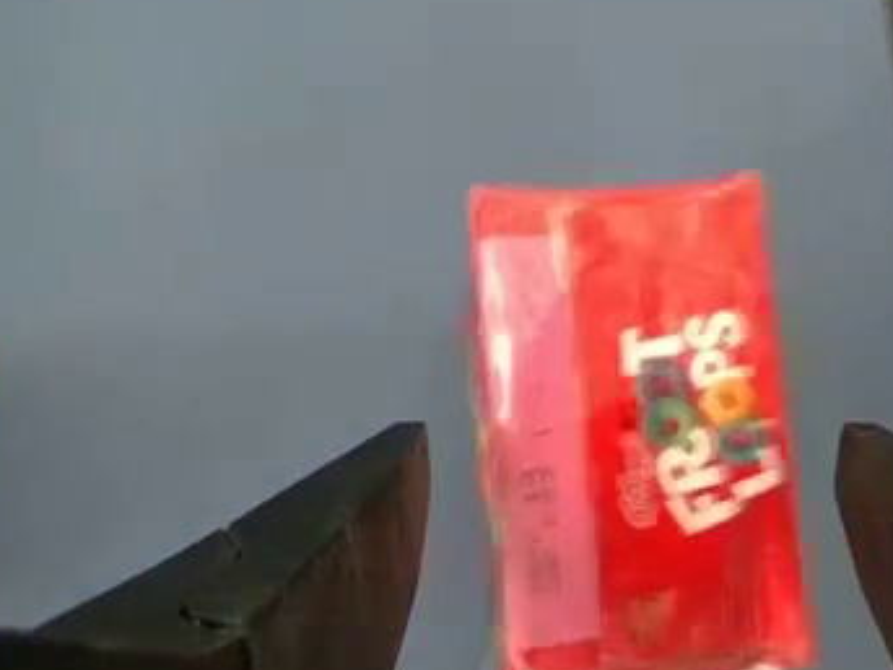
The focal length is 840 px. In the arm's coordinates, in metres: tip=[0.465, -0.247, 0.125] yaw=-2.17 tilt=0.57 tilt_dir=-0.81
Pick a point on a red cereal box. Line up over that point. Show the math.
Red cereal box: at (629, 434)
Where the gripper would land: (638, 458)
Gap right in the picture ≈ -0.002 m
Gap up in the picture ≈ 0.002 m
Picture right, in the arm's axes = (cos(yaw), sin(yaw)) = (cos(-2.17), sin(-2.17)) = (-0.564, -0.826)
Picture up, in the arm's axes = (-sin(yaw), cos(yaw)) = (0.826, -0.564)
Move = gap right × picture right + gap up × picture up = -0.002 × (-0.564, -0.826) + 0.002 × (0.826, -0.564) = (0.003, 0.001) m
Goal = tip + move = (0.465, -0.247) + (0.003, 0.001) = (0.468, -0.246) m
Length of the move = √(0.003² + 0.001²) = 0.003 m
Already lined up (within 0.02 m)? 0.003 < 0.02, so yes
